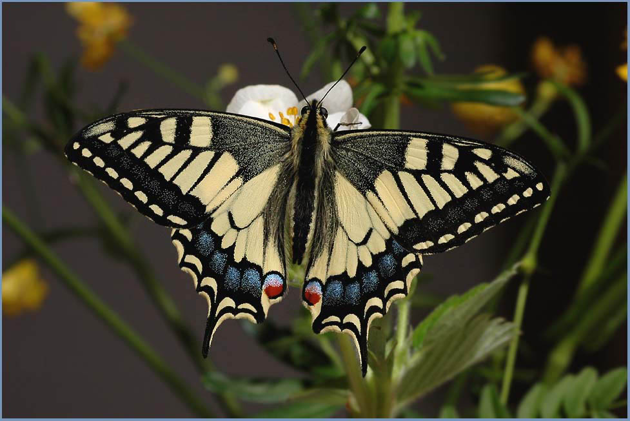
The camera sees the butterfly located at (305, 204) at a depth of 15 centimetres.
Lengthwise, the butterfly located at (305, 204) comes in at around 7 centimetres.
